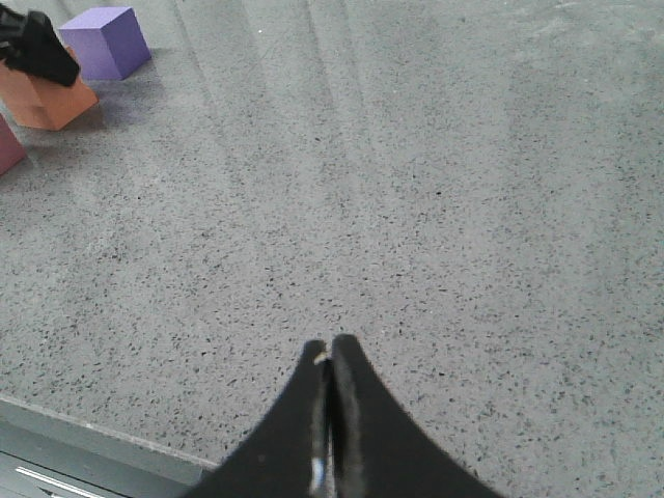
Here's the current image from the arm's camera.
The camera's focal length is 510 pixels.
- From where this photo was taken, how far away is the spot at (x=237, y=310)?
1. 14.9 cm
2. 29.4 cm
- 2.
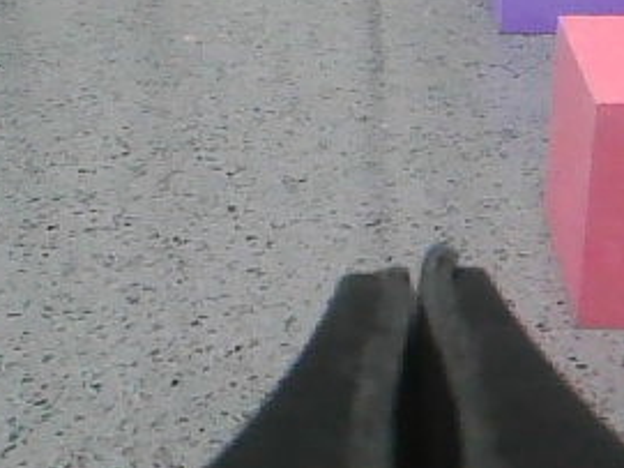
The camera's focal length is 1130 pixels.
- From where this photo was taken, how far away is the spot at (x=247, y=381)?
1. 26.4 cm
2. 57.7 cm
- 1.
